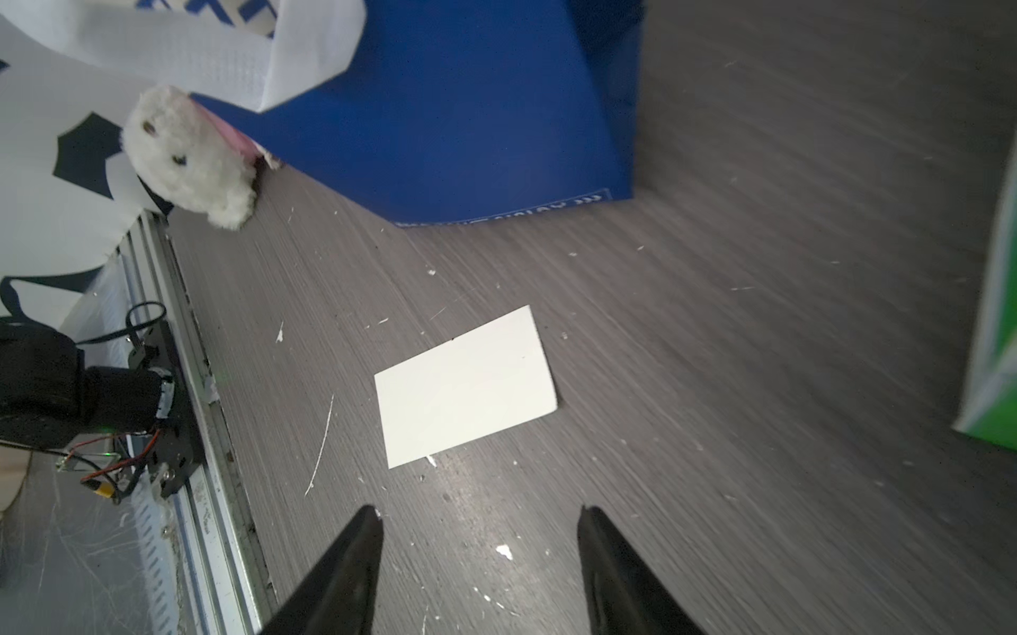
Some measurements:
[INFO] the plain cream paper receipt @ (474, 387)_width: 6.9 cm.
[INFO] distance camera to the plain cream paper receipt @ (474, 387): 25.2 cm.
